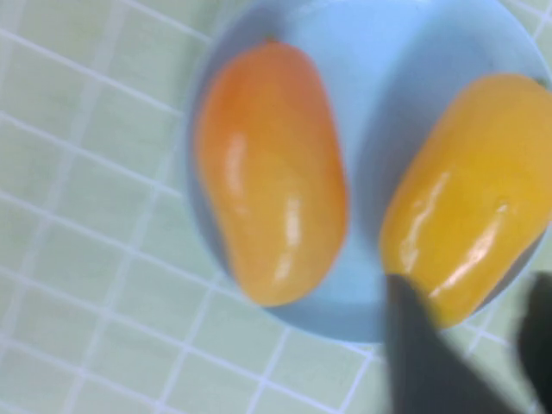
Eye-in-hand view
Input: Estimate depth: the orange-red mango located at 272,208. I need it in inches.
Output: Looks like 8.7 in.
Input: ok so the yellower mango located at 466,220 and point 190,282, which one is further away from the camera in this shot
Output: Point 190,282 is the more distant one.
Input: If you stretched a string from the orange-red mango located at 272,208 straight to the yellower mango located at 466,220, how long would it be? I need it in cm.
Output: It's about 8.4 cm.
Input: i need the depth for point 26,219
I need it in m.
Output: 0.273 m from the camera.
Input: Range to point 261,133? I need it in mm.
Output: Close to 214 mm.
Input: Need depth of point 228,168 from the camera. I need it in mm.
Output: Roughly 220 mm from the viewpoint.
